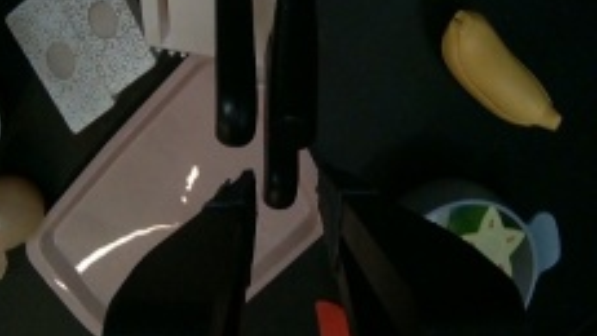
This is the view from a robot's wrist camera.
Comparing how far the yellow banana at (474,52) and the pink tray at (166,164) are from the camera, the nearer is the yellow banana.
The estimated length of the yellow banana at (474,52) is 3.2 in.
